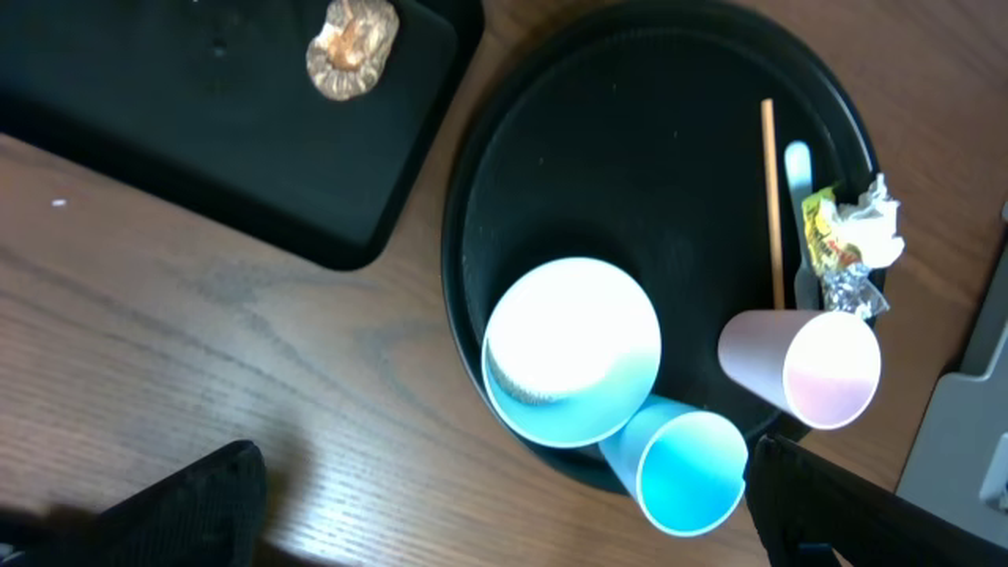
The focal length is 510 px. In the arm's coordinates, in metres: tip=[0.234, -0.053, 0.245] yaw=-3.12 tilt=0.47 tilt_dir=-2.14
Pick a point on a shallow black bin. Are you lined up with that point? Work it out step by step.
Shallow black bin: pixel (237, 142)
Spot straight below the gripper: (401, 308)
Gap right in the image ≈ -0.097 m
Gap up in the image ≈ 0.102 m
Image right, in the arm's axes = (cos(yaw), sin(yaw)) = (cos(-3.12), sin(-3.12)) = (-1.000, -0.022)
Image up, in the arm's axes = (-sin(yaw), cos(yaw)) = (0.022, -1.000)
Move = gap right × image right + gap up × image up = -0.097 × (-1.000, -0.022) + 0.102 × (0.022, -1.000) = (0.099, -0.100) m
Target = tip + move = (0.234, -0.053) + (0.099, -0.100) = (0.333, -0.153) m
Distance to move = √(0.099² + (-0.100)²) = 0.141 m
Lined up (within 0.02 m)? 0.141 ≥ 0.02, so no
